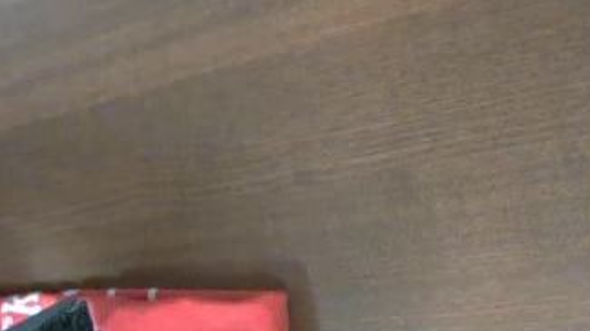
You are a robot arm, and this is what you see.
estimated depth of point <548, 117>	0.36 m
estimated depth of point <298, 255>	0.45 m
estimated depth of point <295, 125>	0.45 m
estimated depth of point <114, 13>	0.54 m
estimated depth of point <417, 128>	0.41 m
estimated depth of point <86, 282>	0.55 m
